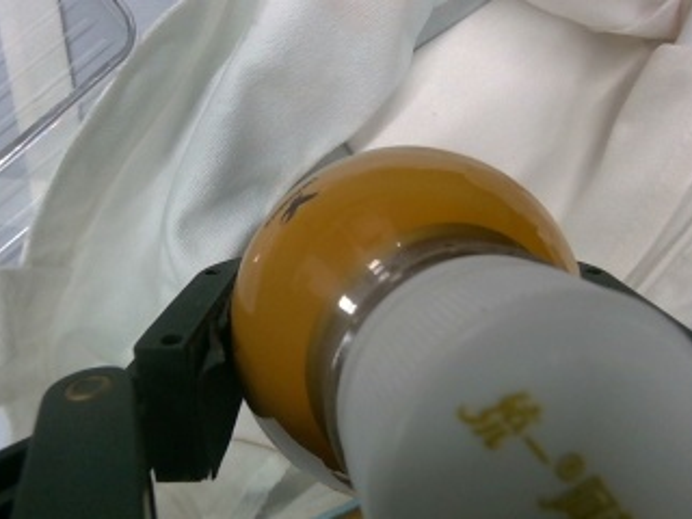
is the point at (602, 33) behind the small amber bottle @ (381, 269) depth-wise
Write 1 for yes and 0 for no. 1
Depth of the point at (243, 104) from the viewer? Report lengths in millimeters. 150mm.
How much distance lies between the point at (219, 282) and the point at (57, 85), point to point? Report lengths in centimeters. 15.2cm.
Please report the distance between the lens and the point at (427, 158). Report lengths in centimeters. 9.4cm.
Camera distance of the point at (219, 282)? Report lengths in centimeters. 10.6cm.
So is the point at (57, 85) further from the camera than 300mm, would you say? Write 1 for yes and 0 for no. 0
